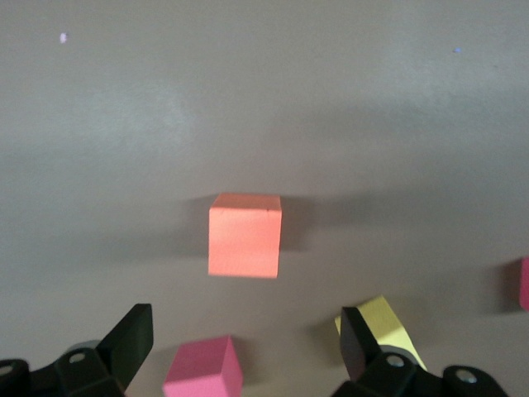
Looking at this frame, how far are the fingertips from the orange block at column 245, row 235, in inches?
4.3 inches.

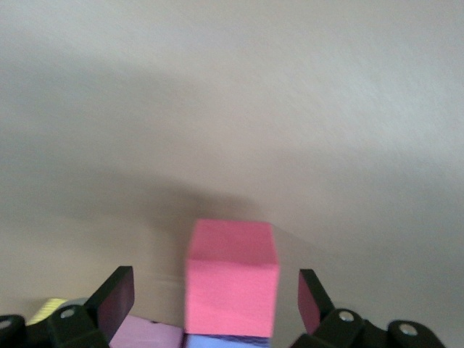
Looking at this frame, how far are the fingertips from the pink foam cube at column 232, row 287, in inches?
0.4 inches.

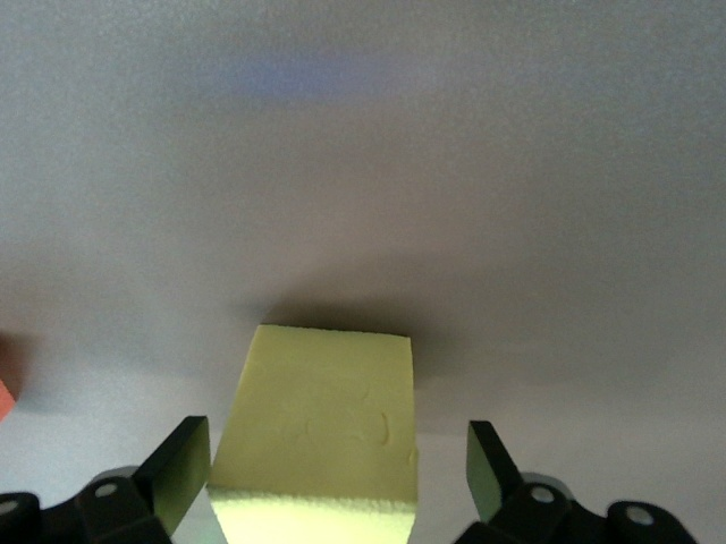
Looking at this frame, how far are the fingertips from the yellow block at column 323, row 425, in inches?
1.3 inches.

